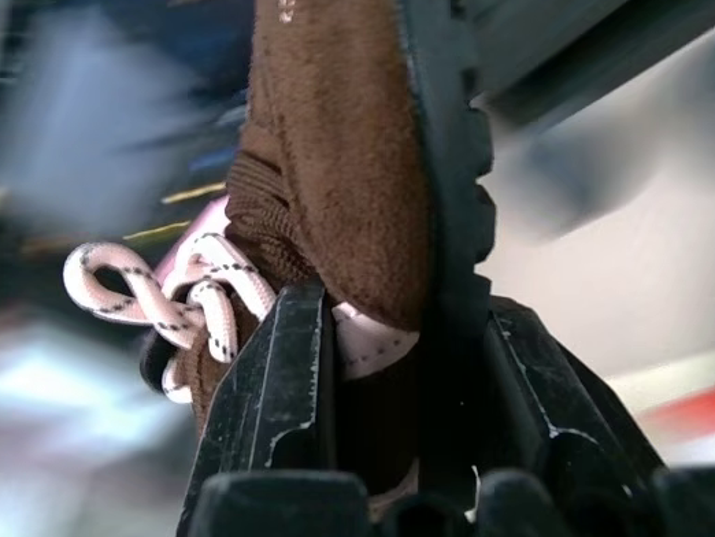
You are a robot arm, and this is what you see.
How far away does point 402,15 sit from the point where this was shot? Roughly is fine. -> It's about 7 centimetres away.
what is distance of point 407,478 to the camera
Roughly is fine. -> Depth: 9 centimetres.
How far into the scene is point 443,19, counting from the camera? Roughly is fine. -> That's 7 centimetres.
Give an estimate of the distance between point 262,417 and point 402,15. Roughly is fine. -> About 6 centimetres.
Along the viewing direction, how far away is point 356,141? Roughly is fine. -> 7 centimetres, roughly.
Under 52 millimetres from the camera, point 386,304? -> No.
